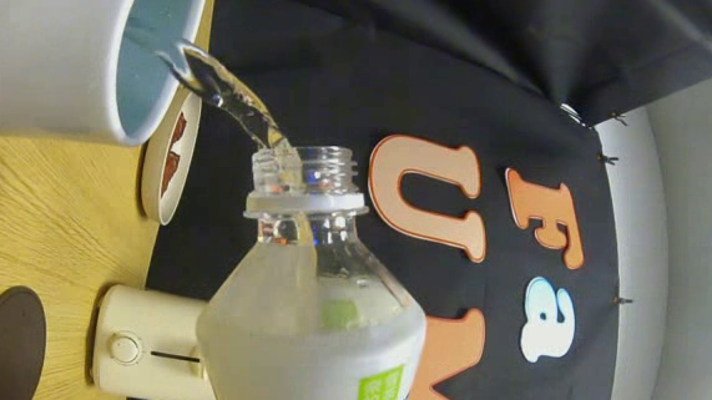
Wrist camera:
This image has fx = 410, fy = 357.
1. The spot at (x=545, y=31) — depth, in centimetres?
92.5 cm.
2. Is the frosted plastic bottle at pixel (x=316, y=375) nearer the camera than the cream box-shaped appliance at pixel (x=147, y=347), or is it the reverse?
The frosted plastic bottle.
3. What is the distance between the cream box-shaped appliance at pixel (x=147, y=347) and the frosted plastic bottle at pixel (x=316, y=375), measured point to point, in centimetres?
30.1 cm.
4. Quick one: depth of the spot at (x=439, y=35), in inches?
38.8 in.
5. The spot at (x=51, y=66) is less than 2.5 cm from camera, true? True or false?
False.
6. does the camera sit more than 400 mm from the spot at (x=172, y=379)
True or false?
False.
